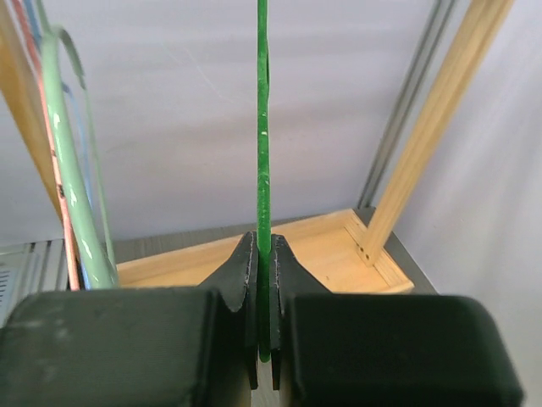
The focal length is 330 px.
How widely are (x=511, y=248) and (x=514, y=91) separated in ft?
0.850

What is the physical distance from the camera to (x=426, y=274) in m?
0.755

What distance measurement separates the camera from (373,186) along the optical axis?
877mm

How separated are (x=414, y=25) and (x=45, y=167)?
2.107ft

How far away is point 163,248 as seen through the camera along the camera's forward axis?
73.2 cm

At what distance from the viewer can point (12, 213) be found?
0.630 metres

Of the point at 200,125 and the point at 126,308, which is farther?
the point at 200,125

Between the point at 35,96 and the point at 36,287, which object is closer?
the point at 35,96

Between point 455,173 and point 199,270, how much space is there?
0.549 meters

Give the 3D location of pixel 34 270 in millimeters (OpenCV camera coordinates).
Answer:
(-468, 133, 645)

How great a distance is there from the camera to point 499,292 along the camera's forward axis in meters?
0.588

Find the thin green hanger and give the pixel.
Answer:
(263, 126)

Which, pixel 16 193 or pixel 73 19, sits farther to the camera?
pixel 16 193

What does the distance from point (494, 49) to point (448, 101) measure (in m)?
0.166

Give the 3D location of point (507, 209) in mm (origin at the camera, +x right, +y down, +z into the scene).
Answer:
(398, 10, 555)

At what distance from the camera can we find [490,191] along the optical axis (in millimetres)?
580

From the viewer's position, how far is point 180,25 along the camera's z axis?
498mm

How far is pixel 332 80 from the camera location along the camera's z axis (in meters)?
0.643
